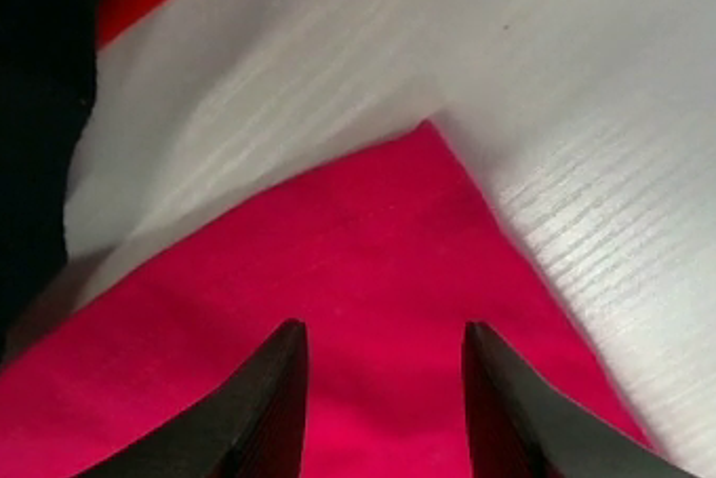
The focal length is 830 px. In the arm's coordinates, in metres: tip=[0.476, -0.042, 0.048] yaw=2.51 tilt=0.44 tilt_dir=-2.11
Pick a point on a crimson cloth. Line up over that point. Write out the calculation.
Crimson cloth: at (382, 247)
Spot straight below the gripper: (388, 271)
Error right in the image ≈ -0.002 m
Error up in the image ≈ 0.006 m
Image right, in the arm's axes = (cos(yaw), sin(yaw)) = (cos(2.51), sin(2.51)) = (-0.807, 0.590)
Image up, in the arm's axes = (-sin(yaw), cos(yaw)) = (-0.590, -0.807)
Move = error right · image right + error up · image up = -0.002 · (-0.807, 0.590) + 0.006 · (-0.590, -0.807) = (-0.002, -0.006) m
New position = tip + move = (0.476, -0.042) + (-0.002, -0.006) = (0.474, -0.048) m
Distance to move = √((-0.002)² + (-0.006)²) = 0.006 m
Lined up to begin with (within 0.02 m)? 0.006 < 0.02, so yes
